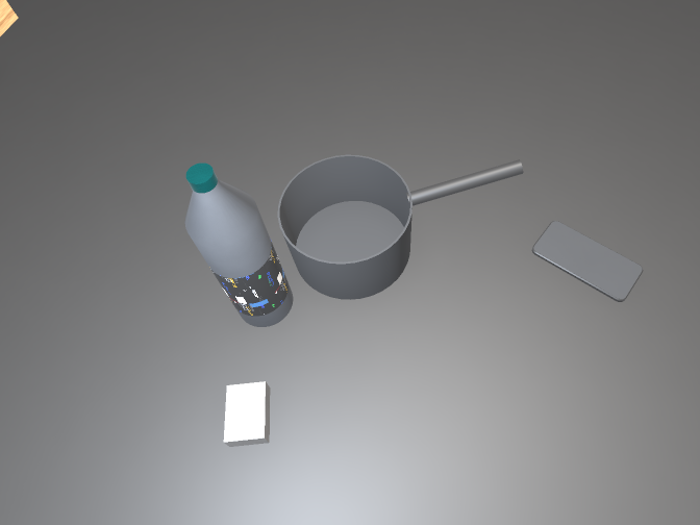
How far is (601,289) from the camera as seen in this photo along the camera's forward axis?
809mm

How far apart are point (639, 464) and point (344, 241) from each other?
534 millimetres

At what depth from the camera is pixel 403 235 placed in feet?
2.54

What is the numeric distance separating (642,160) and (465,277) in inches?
15.84

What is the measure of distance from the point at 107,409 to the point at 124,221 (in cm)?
33.8

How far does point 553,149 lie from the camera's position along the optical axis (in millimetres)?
968

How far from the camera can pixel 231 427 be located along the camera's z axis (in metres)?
0.74

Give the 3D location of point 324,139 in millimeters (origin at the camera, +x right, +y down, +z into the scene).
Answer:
(-48, -235, 1033)

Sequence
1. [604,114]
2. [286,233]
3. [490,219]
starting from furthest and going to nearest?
[604,114] → [490,219] → [286,233]

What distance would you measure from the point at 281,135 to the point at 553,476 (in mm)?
744

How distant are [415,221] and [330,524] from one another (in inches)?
18.94

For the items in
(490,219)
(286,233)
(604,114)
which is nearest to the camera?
(286,233)

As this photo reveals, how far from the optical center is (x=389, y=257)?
780 mm

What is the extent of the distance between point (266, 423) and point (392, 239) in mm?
352

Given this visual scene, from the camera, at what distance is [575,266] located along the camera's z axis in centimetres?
83.3

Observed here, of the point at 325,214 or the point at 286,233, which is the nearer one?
the point at 286,233

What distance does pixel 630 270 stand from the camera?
2.691 feet

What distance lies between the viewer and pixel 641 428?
27.89 inches

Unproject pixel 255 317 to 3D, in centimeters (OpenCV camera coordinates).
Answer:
(-13.9, 8.1, 81.1)

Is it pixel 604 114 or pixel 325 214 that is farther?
pixel 604 114

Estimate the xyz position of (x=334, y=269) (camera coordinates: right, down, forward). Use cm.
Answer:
(-2.1, 0.9, 76.8)

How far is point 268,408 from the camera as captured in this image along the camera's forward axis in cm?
76.4
